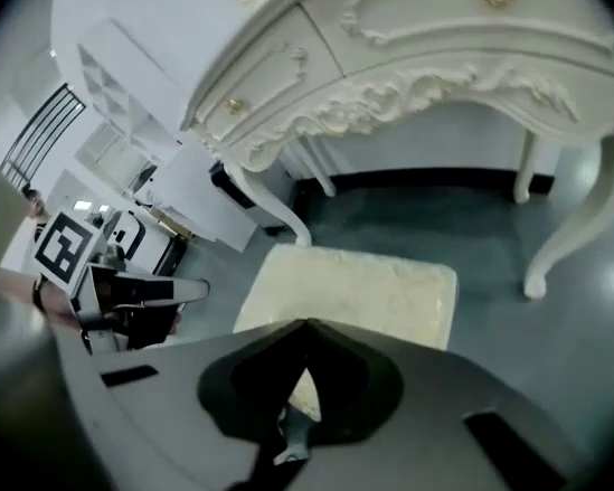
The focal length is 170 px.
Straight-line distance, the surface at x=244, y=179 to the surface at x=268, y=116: 28.9 cm.
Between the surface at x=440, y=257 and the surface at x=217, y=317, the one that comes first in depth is the surface at x=440, y=257.
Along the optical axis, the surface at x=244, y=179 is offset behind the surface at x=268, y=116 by 25.3 cm.
